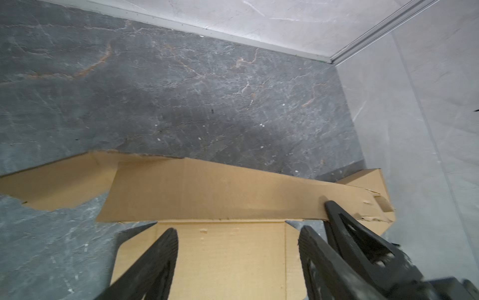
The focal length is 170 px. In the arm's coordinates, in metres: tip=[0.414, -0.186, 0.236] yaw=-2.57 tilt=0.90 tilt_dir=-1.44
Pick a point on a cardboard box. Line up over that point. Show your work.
Cardboard box: at (227, 206)
Spot straight below the gripper: (173, 215)
Offset right in the image ≈ 0.010 m
Offset up in the image ≈ 0.015 m
Image right, in the arm's axes = (cos(yaw), sin(yaw)) = (cos(-2.57), sin(-2.57)) = (-0.841, -0.541)
Image up, in the arm's axes = (-sin(yaw), cos(yaw)) = (0.541, -0.841)
Move = offset right · image right + offset up · image up = 0.010 · (-0.841, -0.541) + 0.015 · (0.541, -0.841) = (0.000, -0.018) m
Target = tip + move = (0.414, -0.186) + (0.000, -0.018) = (0.414, -0.204) m
Length of the move = √(0.000² + (-0.018)²) = 0.018 m
Already lined up (within 0.02 m)? 0.018 < 0.02, so yes
